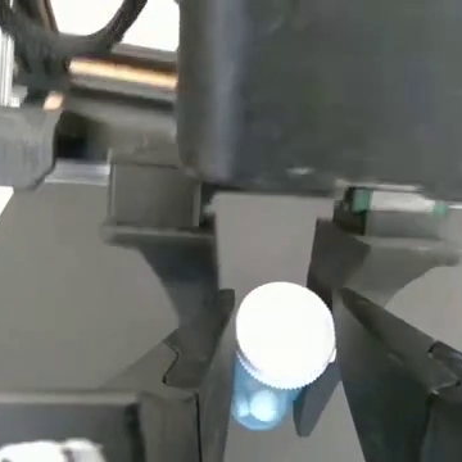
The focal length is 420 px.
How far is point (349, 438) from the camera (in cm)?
24.7
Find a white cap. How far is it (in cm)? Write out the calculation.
Pixel: (286, 344)
Edge pixels: (286, 282), (286, 388)
Size in the image = 388 − 282 = 106 px
Real size ≈ 2.6 cm
Distance = focal length × real size / size in the image = 420 × 2.6 / 106 = 10.3 cm
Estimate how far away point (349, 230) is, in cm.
11.5
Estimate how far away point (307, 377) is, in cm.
9.9
